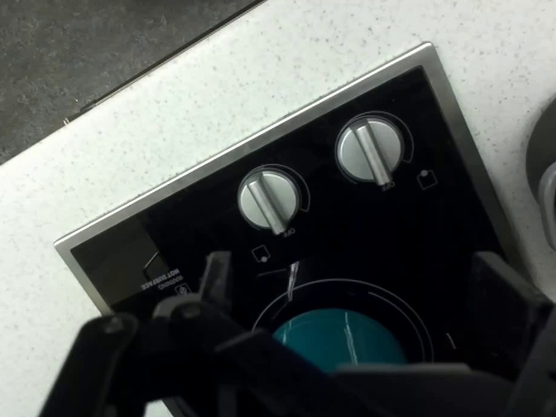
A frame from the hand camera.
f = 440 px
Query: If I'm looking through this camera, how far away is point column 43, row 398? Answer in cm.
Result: 38.2 centimetres.
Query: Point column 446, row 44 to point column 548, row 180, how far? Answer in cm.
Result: 10.4 centimetres.
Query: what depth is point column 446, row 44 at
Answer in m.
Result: 0.272 metres.
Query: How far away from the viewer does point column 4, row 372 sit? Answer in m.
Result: 0.377 metres.
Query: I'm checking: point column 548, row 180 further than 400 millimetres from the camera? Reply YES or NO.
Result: NO.
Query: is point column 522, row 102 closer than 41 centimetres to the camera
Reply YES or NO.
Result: YES.
